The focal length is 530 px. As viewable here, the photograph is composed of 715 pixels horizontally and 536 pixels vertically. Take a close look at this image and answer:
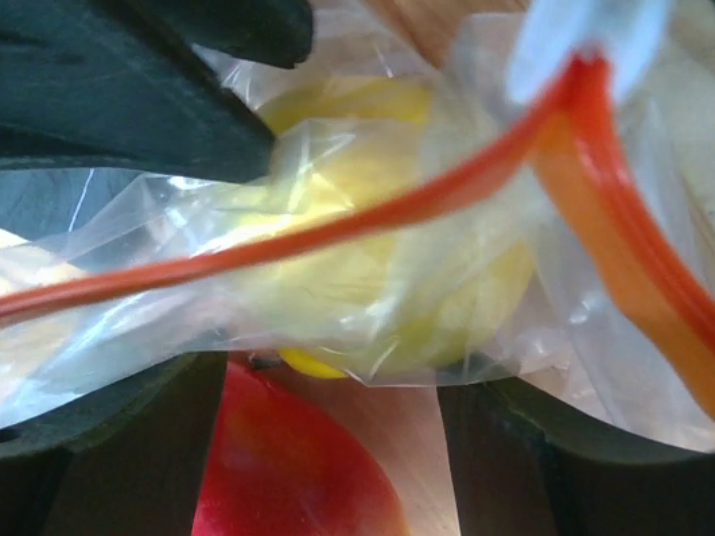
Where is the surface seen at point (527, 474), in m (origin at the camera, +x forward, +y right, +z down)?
(0.075, 0.024, 0.030)

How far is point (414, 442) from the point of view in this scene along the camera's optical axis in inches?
7.20

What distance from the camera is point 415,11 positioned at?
143mm

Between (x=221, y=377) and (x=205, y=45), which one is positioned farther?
(x=221, y=377)

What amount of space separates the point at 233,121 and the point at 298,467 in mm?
87

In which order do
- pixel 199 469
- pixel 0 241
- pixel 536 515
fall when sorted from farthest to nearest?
pixel 0 241 > pixel 199 469 > pixel 536 515

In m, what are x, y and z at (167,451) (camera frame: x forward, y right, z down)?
(0.104, -0.038, 0.037)

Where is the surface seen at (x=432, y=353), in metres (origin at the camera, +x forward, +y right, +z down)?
(0.111, 0.016, 0.018)

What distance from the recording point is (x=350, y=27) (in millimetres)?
146

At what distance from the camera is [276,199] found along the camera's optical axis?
0.349 ft

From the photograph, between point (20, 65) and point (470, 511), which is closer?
point (20, 65)

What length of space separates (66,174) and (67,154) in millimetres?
98

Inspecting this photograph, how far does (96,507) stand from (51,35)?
0.07 metres

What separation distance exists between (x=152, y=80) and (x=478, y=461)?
3.46 inches

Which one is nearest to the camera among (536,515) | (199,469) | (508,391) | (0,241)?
(536,515)

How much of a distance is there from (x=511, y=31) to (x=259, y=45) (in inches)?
2.62

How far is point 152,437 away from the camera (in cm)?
9.5

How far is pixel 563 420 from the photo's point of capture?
3.29 inches

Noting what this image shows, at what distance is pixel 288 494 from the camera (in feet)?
0.42

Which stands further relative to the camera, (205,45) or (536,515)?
(205,45)

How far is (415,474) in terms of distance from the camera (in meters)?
0.19

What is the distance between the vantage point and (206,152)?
0.09 meters
